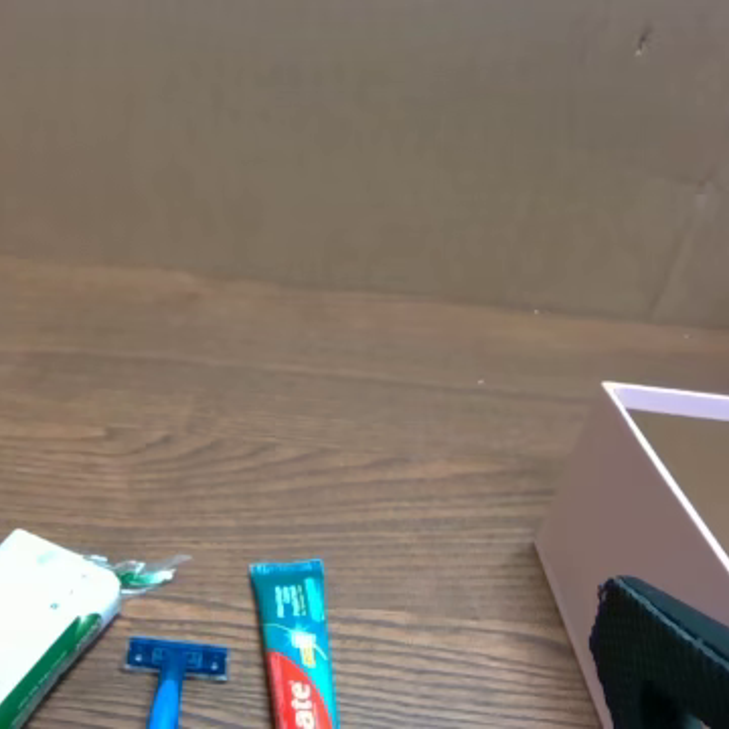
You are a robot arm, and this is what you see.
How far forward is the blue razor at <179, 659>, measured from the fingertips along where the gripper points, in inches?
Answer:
About 4.4 inches.
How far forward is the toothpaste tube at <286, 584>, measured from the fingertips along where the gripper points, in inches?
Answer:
About 6.1 inches.
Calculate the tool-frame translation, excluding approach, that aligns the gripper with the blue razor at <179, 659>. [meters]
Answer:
Shift 0.038 meters left and 0.146 meters down.
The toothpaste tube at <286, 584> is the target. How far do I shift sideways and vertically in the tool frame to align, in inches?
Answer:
It's 0.2 inches right and 5.8 inches down.
